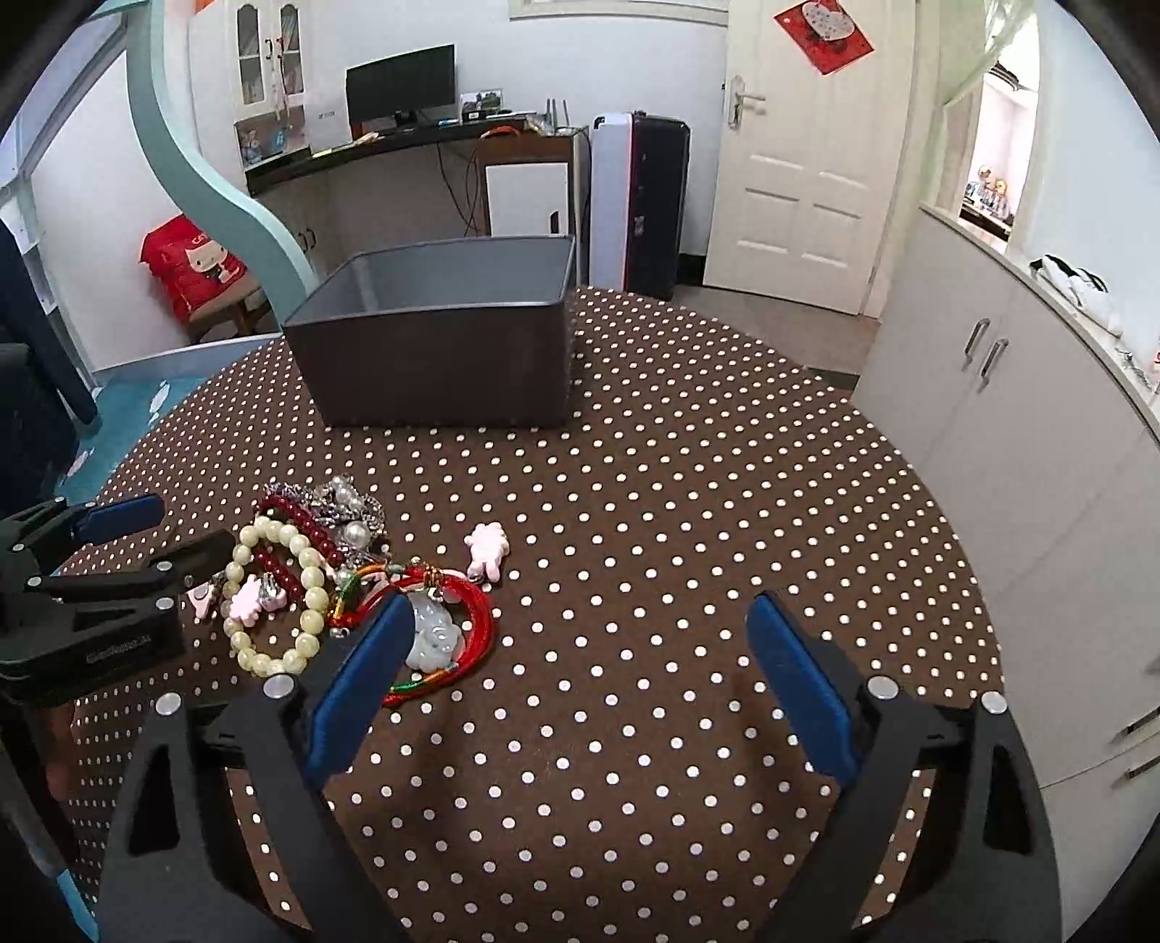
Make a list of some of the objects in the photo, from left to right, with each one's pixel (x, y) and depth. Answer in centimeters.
pink bear charm: [245, 606], 14.6 cm
white cabinet: [304, 206], 159.0 cm
dark gray plastic box: [475, 331], 18.4 cm
red cord bracelet: [478, 640], 14.6 cm
pink bear charm: [488, 544], 17.1 cm
white cabinet: [524, 199], 125.6 cm
black suitcase: [640, 177], 128.2 cm
white cabinet: [943, 312], 70.4 cm

